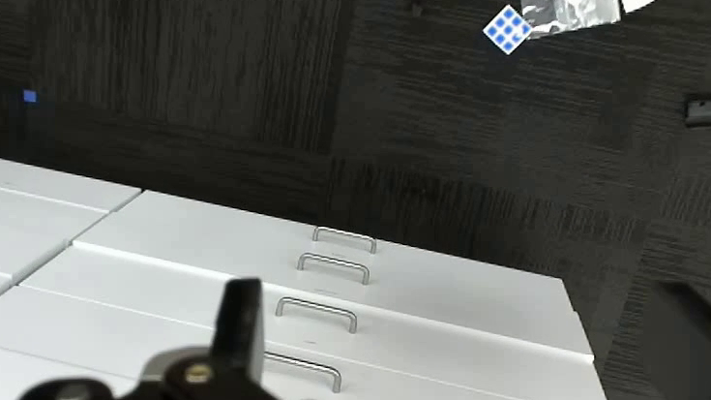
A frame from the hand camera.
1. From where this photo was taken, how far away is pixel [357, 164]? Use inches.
54.1 in.
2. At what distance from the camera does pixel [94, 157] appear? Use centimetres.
143.9 cm.
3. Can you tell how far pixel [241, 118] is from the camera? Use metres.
1.375 m.
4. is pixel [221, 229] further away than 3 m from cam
No.
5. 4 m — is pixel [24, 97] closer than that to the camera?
Yes.
